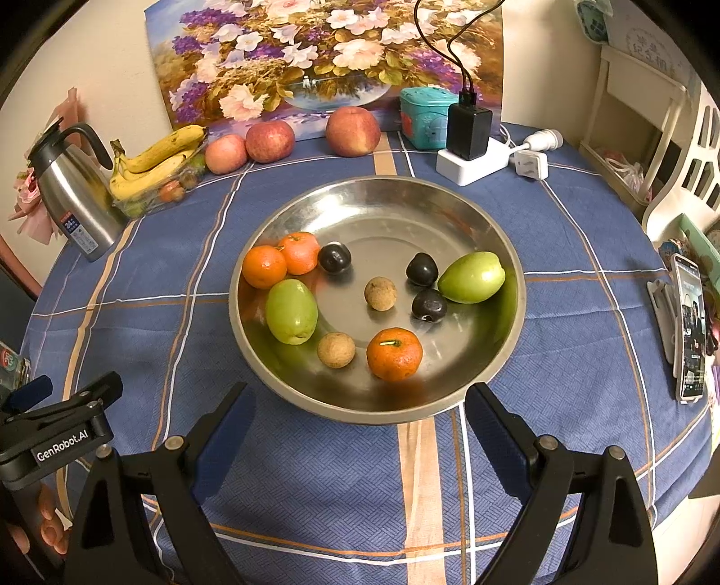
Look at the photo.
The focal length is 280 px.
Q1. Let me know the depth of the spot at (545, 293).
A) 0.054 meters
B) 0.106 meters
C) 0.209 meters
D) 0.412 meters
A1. C)

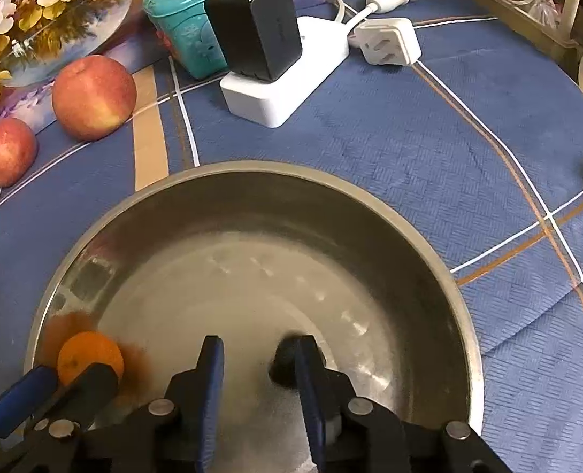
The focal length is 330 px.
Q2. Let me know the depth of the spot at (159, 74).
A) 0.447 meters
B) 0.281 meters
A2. B)

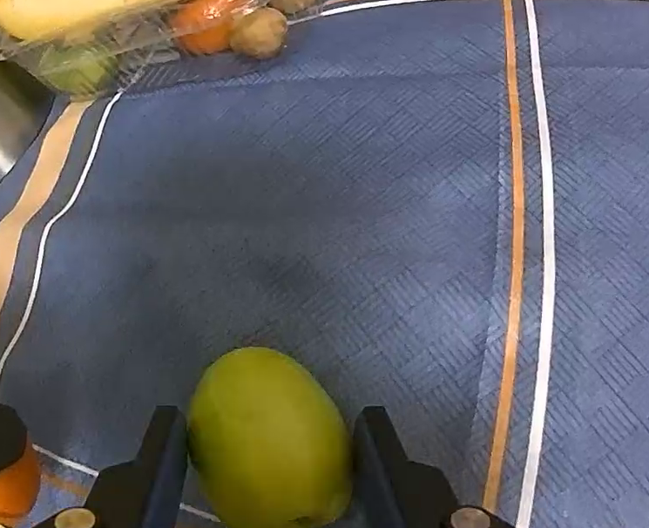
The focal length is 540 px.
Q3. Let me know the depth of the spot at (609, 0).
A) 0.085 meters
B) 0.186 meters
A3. B)

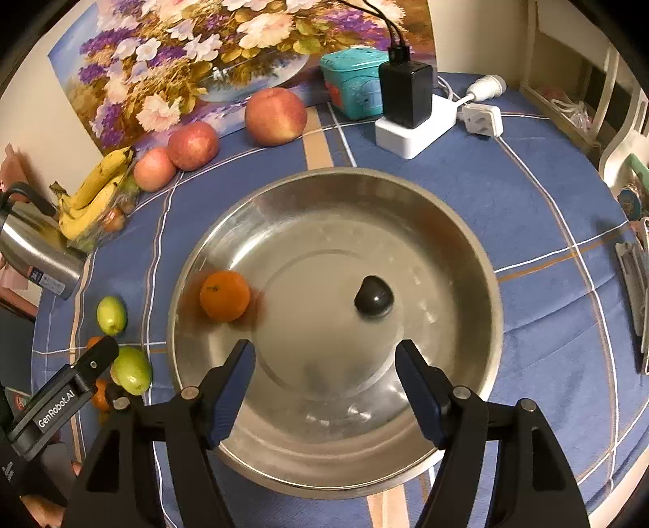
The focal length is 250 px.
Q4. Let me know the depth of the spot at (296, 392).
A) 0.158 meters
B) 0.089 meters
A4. A)

